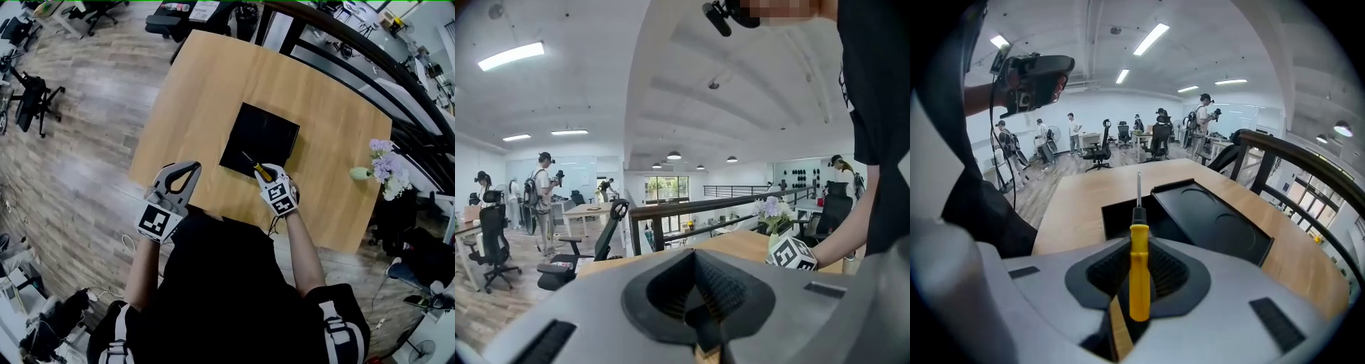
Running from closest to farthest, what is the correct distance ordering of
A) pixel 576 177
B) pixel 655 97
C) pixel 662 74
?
1. pixel 662 74
2. pixel 655 97
3. pixel 576 177

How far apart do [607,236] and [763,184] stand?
6.298 m

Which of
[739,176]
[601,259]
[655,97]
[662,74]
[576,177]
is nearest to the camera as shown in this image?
[601,259]

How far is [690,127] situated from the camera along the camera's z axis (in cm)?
488.4

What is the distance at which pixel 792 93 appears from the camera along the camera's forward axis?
7.488ft

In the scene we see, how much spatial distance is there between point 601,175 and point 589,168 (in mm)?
560

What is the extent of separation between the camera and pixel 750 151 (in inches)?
213.61

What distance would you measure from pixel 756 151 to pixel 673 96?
14.078 ft

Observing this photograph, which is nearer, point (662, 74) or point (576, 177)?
point (662, 74)

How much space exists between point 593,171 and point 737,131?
6265 millimetres

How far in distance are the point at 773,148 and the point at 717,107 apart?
3.010 m

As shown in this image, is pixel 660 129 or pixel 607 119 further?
pixel 660 129

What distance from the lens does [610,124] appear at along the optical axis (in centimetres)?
444.1

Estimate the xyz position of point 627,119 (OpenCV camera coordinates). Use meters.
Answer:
(-0.868, -0.965, 1.786)

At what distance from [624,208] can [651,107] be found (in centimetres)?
376.9

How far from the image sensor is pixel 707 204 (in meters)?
0.971

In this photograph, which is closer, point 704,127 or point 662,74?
point 662,74

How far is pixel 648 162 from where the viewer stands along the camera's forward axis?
6787 millimetres

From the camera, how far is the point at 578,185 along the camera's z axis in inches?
158.83

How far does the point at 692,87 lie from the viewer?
2.917 m

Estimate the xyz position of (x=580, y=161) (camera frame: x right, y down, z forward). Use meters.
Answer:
(-3.875, -0.817, 4.098)

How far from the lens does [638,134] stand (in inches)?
210.99

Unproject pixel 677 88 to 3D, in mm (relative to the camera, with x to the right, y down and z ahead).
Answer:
(-172, -2521, 2964)
